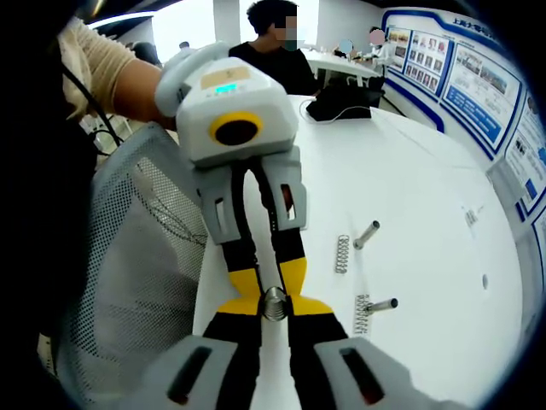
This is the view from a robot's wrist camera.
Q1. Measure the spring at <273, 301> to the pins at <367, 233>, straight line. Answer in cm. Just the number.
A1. 15.4

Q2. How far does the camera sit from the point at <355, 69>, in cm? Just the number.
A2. 132.6

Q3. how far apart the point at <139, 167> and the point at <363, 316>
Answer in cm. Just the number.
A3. 34.7

